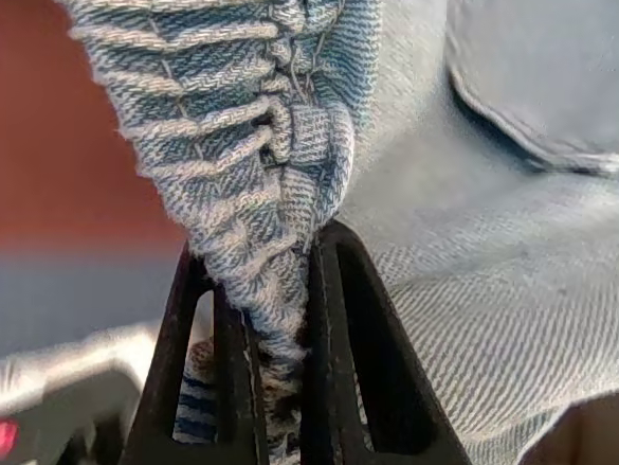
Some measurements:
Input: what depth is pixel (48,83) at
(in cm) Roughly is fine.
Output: Close to 26 centimetres.
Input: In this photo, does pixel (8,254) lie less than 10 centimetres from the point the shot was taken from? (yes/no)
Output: No.
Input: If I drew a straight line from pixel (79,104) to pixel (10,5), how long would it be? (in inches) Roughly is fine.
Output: 2 inches or so.
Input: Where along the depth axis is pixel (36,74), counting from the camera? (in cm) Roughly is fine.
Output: Approximately 26 centimetres.
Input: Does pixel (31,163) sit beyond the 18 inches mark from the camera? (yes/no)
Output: No.
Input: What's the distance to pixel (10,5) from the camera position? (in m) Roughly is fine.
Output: 0.24 metres, roughly.
